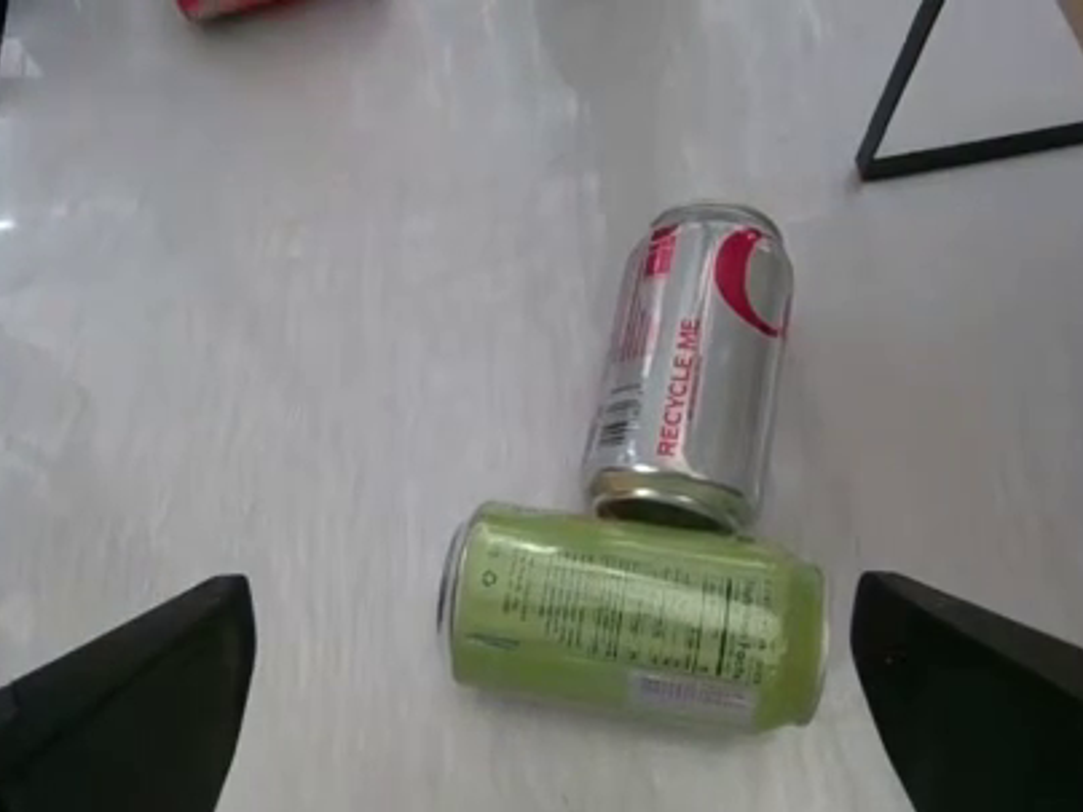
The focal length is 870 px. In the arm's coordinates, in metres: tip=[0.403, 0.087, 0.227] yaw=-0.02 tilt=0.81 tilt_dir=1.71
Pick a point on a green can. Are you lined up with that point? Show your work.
Green can: at (633, 617)
Going straight down, the gripper lands at: (609, 799)
Offset right in the picture ~ 0.013 m
Offset up in the picture ~ 0.047 m
Picture right, in the arm's axes = (cos(yaw), sin(yaw)) = (cos(-0.02), sin(-0.02)) = (1.000, -0.020)
Picture up, in the arm's axes = (-sin(yaw), cos(yaw)) = (0.020, 1.000)
Move = offset right * picture right + offset up * picture up = 0.013 * (1.000, -0.020) + 0.047 * (0.020, 1.000) = (0.014, 0.047) m
New position = tip + move = (0.403, 0.087) + (0.014, 0.047) = (0.417, 0.134) m
Length of the move = sqrt(0.014**2 + 0.047**2) = 0.049 m
Lined up (within 0.02 m)? 0.049 >= 0.02, so no
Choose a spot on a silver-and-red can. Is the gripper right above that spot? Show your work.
Silver-and-red can: at (692, 403)
Going straight down, the gripper lands at: (609, 799)
Offset right in the picture ~ 0.038 m
Offset up in the picture ~ 0.120 m
Picture right, in the arm's axes = (cos(yaw), sin(yaw)) = (cos(-0.02), sin(-0.02)) = (1.000, -0.020)
Picture up, in the arm's axes = (-sin(yaw), cos(yaw)) = (0.020, 1.000)
Move = offset right * picture right + offset up * picture up = 0.038 * (1.000, -0.020) + 0.120 * (0.020, 1.000) = (0.040, 0.119) m
New position = tip + move = (0.403, 0.087) + (0.040, 0.119) = (0.443, 0.206) m
Length of the move = sqrt(0.040**2 + 0.119**2) = 0.126 m
Lined up (within 0.02 m)? 0.126 >= 0.02, so no
